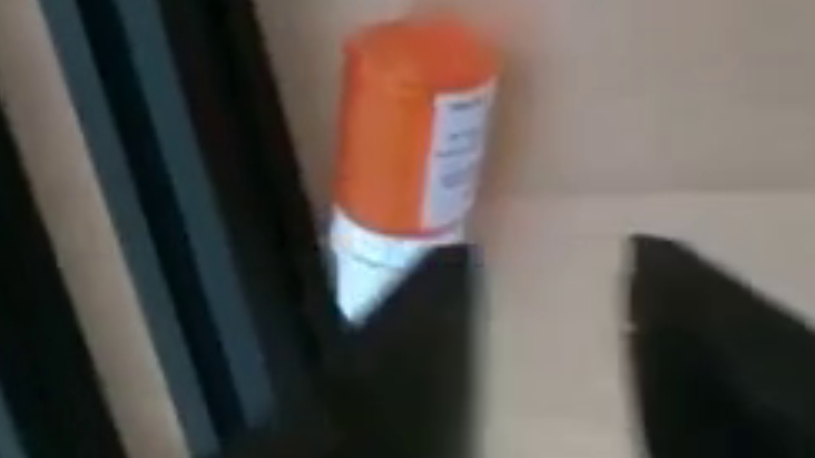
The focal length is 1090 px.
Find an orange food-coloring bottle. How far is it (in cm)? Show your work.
Pixel: (419, 61)
Endpoints: (339, 163), (479, 175)
Apparent span = sqrt((479 - 339)^2 + (175 - 163)^2) = 141 px
Physical span ≈ 1.8 cm
Depth = focal length * physical span / apparent span = 1090 * 1.8 / 141 = 13.9 cm
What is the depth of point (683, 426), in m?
0.087
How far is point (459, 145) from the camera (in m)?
0.139
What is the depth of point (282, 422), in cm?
6.8
